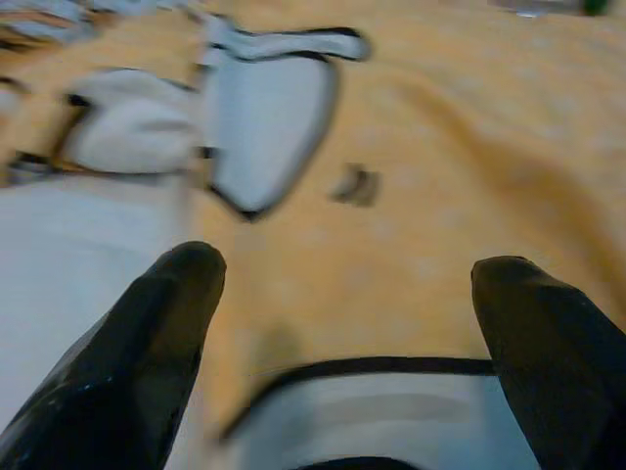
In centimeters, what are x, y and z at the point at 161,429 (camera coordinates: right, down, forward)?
(-2.7, 3.3, 6.8)

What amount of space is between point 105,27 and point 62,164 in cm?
18.5

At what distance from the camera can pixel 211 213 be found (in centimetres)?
16.2

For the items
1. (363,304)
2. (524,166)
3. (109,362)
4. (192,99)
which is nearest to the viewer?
(109,362)

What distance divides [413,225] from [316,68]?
0.450 ft

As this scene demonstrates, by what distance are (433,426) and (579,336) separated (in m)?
0.069

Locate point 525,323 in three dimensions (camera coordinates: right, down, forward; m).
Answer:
(0.041, 0.017, 0.077)

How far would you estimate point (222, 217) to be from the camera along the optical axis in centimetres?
16.0

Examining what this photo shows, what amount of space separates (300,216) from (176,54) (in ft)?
0.616

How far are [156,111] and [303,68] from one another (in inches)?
3.59

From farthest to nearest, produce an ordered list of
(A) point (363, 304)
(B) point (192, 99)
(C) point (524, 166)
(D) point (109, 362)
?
(B) point (192, 99), (C) point (524, 166), (A) point (363, 304), (D) point (109, 362)

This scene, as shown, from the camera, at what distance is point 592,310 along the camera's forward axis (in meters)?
0.070

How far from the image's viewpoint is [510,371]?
8.5 centimetres

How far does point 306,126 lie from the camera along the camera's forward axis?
0.655 feet

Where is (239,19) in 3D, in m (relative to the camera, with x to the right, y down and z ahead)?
(-0.062, -0.172, 0.318)

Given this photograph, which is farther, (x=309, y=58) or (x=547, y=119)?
(x=309, y=58)

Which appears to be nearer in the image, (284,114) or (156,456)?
(156,456)

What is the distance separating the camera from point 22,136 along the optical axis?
0.205 meters

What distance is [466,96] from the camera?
0.703 ft

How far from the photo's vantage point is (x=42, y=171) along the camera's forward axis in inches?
8.61

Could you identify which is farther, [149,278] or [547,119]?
[547,119]

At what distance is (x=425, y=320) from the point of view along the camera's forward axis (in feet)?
0.441

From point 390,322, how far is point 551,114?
5.96 inches
